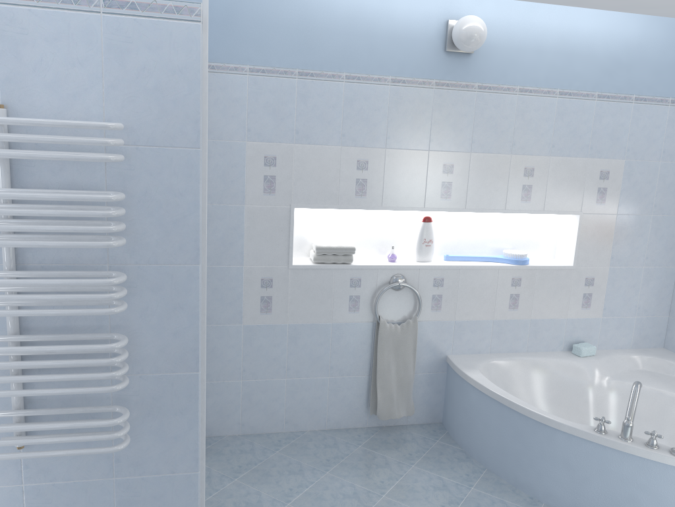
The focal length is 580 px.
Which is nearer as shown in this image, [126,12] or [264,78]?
[126,12]

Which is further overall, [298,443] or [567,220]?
[567,220]

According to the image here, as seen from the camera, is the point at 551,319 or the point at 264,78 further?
the point at 551,319

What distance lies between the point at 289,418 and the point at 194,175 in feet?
7.03

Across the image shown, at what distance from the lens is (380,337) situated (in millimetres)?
3369

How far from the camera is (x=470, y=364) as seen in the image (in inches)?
135

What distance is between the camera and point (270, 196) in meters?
3.14

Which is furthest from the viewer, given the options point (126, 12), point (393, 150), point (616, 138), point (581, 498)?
point (616, 138)

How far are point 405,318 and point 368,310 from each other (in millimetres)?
235

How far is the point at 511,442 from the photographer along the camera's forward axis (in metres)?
3.01

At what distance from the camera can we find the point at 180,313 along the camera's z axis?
1.72m

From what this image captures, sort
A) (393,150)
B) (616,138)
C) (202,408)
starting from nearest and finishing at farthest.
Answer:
(202,408)
(393,150)
(616,138)

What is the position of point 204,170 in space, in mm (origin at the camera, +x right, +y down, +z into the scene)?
(-420, -262, 1850)

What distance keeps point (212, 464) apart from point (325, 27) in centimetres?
235

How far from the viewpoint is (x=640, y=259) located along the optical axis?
12.2 feet

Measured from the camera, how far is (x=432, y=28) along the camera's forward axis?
314cm

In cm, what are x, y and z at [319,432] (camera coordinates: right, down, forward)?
(-11, 106, 346)

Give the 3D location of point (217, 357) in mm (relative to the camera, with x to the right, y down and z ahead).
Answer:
(-667, 579, 3258)

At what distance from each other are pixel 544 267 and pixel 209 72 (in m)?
2.24

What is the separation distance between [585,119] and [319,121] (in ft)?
5.23

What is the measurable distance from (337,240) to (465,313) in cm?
89

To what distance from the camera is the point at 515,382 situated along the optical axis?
3557 millimetres

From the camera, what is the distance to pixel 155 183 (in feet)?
5.35
